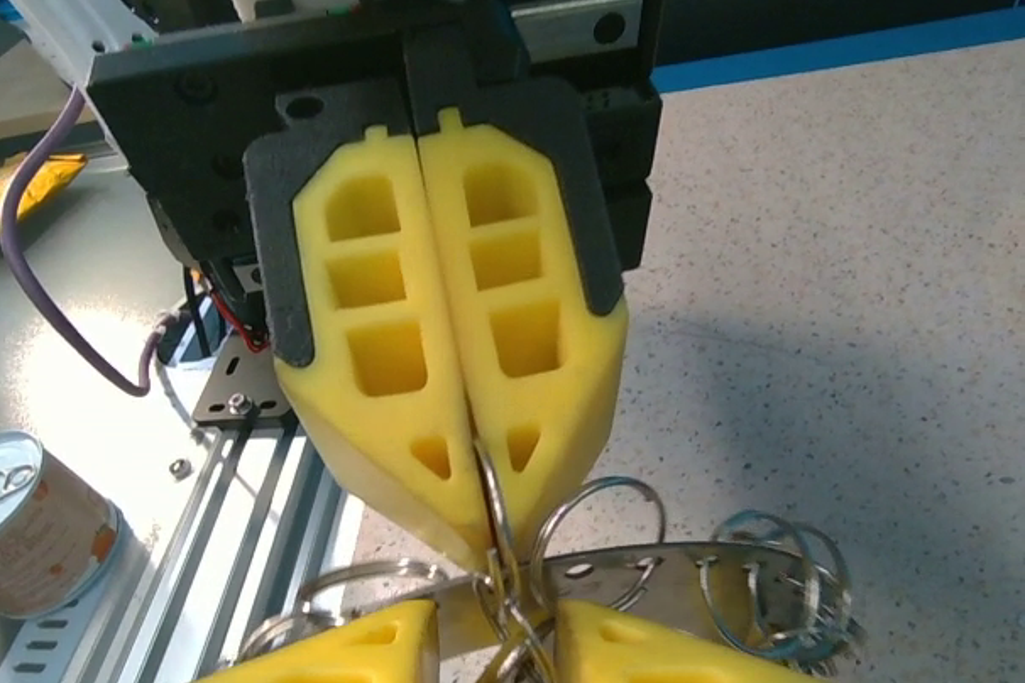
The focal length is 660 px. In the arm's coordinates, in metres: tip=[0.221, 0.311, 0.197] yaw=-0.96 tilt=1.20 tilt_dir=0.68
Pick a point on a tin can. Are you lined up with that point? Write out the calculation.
Tin can: pixel (19, 518)
Going straight down, the gripper lands at: (496, 634)
Error right in the image ≈ -0.245 m
Error up in the image ≈ 0.123 m
Image right, in the arm's axes = (cos(yaw), sin(yaw)) = (cos(-0.96), sin(-0.96)) = (0.574, -0.819)
Image up, in the arm's axes = (-sin(yaw), cos(yaw)) = (0.819, 0.574)
Move = error right · image right + error up · image up = -0.245 · (0.574, -0.819) + 0.123 · (0.819, 0.574) = (-0.040, 0.271) m
New position = tip + move = (0.221, 0.311) + (-0.040, 0.271) = (0.181, 0.582) m
Length of the move = √((-0.040)² + 0.271²) = 0.274 m
Lined up (within 0.02 m)? 0.274 ≥ 0.02, so no
